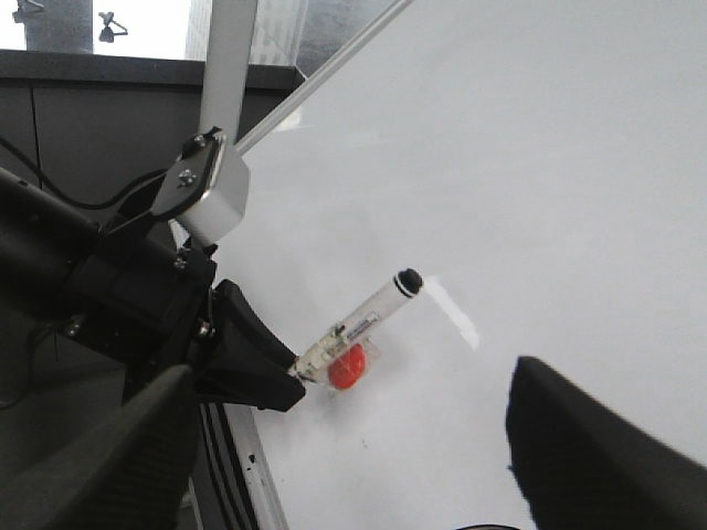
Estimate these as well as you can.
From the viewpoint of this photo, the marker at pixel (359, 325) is 0.291 meters away.
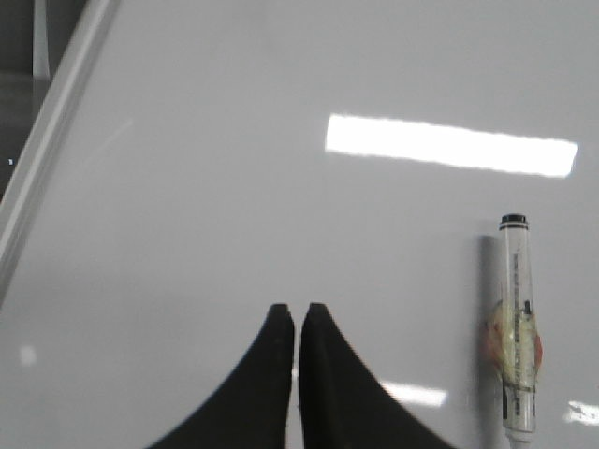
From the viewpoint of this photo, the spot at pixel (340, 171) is 0.294 meters away.
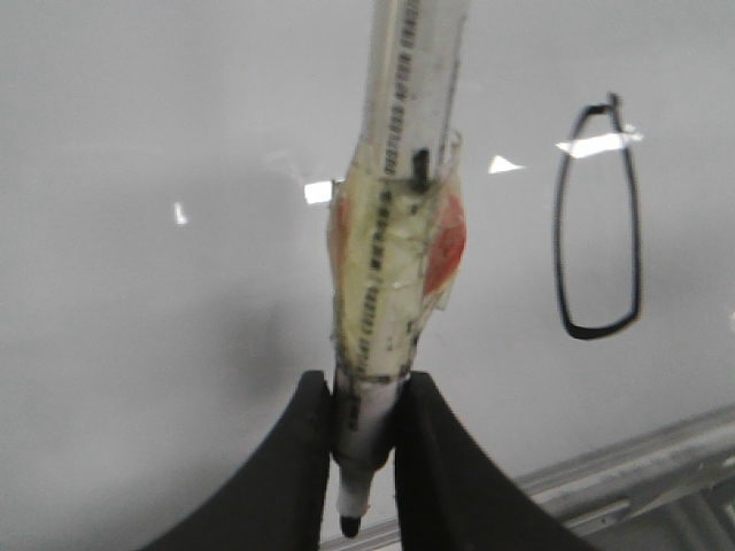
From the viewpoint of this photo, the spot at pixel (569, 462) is 0.227 meters away.
